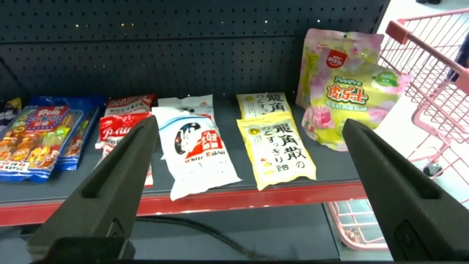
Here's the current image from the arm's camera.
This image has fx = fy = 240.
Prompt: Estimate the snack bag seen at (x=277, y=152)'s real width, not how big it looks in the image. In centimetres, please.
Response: 11.9 centimetres or so.

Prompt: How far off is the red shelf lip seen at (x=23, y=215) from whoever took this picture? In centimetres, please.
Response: Around 45.8 centimetres.

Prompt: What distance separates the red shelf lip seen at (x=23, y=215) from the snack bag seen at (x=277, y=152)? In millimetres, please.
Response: About 500 millimetres.

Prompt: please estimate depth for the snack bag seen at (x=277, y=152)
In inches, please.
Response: Close to 19.7 inches.

